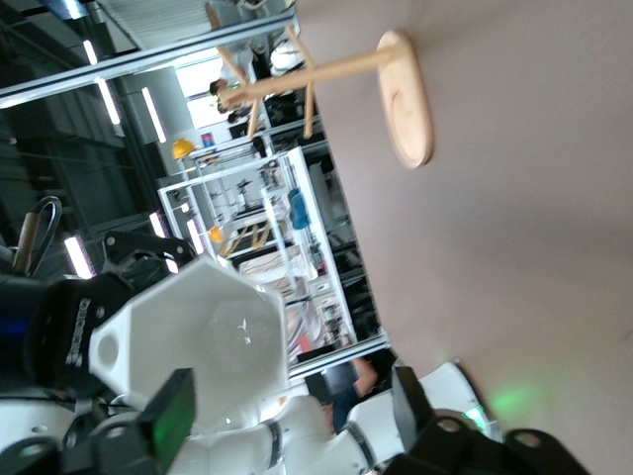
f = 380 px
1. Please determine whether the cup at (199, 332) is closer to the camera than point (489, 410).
Yes.
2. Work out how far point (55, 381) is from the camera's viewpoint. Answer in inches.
8.0 in or so.
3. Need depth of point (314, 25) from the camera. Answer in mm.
About 1094 mm.
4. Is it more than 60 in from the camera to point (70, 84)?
No.
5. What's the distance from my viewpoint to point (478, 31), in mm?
Depth: 425 mm.
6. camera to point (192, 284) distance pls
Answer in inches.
Roughly 6.9 in.
